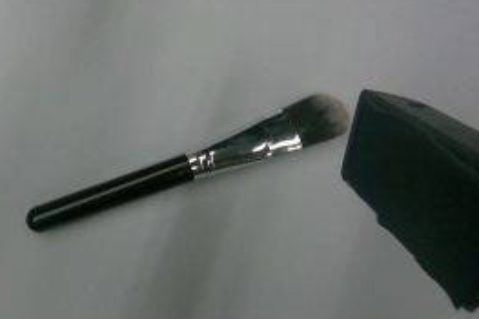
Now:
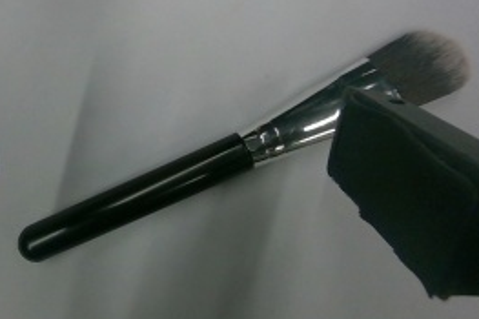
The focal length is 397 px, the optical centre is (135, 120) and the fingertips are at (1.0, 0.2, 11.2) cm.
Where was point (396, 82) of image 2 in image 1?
[299, 127]
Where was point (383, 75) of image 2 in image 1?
[289, 122]
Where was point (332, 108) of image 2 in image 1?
[253, 143]
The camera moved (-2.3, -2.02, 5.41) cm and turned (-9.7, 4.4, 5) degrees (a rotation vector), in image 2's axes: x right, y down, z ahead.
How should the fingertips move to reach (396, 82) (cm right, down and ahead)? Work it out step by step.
In image 1: (299, 127)
Lens distortion: small
Corrected for the turn = (299, 127) rotated by (9.7, -4.4, -5) degrees = (263, 47)
Disparity in x = 263 - 396 = -133 px
Pixels from centre = 263 - 135 = 128 px
Depth = (focal length * move right - pixels from centre * move ahead) / disparity = (397 * (-2.3) - 128 * 5.41) / (-133) = (-913.1 - 692.48) / (-133) = -1605.58 / (-133) = 12.1 cm
Right of the camera = (x - centre x) * depth / focal length = (396 - 135) * 12.1 / 397 = 8.0 cm
Down from the camera = (y - centre y) * depth / focal length = (82 - 120) * 12.1 / 397 = -1.2 cm
Offset = (right, down, depth) - fingertips = (8.0, -1.2, 12.1) - (1.0, 0.2, 11.2) = (7.0, -1.4, 0.9) cm
If I closed now, would that point be between the fingertips? no
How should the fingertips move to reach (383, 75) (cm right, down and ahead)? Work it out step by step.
In image 1: (289, 122)
Lens distortion: small
Corrected for the turn = (289, 122) rotated by (9.7, -4.4, -5) degrees = (254, 43)
Disparity in x = 254 - 383 = -129 px
Pixels from centre = 254 - 135 = 119 px
Depth = (focal length * move right - pixels from centre * move ahead) / disparity = (397 * (-2.3) - 119 * 5.41) / (-129) = (-913.1 - 643.79) / (-129) = -1556.89 / (-129) = 12.1 cm
Right of the camera = (x - centre x) * depth / focal length = (383 - 135) * 12.1 / 397 = 7.6 cm
Down from the camera = (y - centre y) * depth / focal length = (75 - 120) * 12.1 / 397 = -1.4 cm
Offset = (right, down, depth) - fingertips = (7.6, -1.4, 12.1) - (1.0, 0.2, 11.2) = (6.6, -1.6, 0.9) cm
If I closed now, would that point be between the fingertips? no
